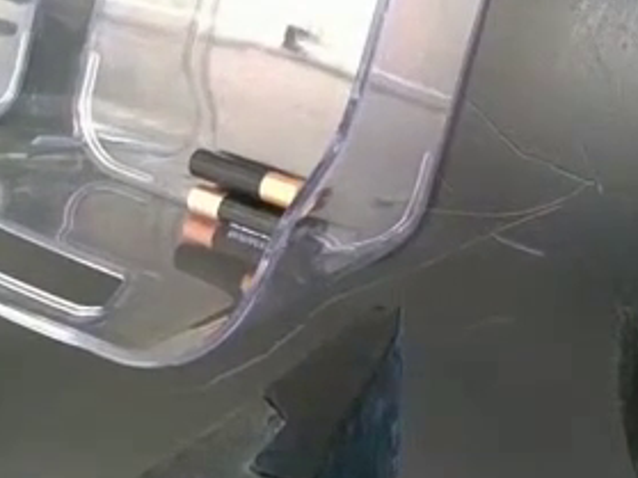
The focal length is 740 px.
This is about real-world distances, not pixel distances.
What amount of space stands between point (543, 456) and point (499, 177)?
8.8cm

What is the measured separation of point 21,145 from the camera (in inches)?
12.42

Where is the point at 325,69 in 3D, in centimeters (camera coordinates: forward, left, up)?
(25.3, -0.3, 5.8)

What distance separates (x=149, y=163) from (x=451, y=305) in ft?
0.416

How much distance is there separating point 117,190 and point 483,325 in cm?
15.0

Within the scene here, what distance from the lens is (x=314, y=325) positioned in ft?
0.857

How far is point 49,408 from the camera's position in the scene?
12.58 inches

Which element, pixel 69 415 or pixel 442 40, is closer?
pixel 442 40

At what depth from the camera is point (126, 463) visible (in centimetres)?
30.3

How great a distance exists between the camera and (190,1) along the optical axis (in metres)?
0.276

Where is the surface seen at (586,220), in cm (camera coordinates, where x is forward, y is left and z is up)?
(21.6, -8.1, 0.5)

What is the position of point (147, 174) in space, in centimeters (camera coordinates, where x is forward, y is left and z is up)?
(28.9, 6.3, 2.4)

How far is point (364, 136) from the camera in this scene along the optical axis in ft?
0.813

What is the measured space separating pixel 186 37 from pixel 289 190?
0.244 feet

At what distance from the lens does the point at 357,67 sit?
0.247 metres

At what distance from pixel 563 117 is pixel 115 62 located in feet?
0.561

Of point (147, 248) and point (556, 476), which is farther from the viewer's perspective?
point (147, 248)

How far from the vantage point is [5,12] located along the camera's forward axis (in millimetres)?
314

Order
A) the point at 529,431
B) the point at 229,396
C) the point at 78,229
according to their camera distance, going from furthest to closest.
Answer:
the point at 78,229 → the point at 229,396 → the point at 529,431

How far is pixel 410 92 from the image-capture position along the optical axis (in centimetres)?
23.9

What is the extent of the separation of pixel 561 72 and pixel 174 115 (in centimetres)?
14.2

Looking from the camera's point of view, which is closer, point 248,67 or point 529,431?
point 529,431

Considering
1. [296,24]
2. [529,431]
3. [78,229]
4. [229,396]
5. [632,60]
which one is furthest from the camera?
[78,229]
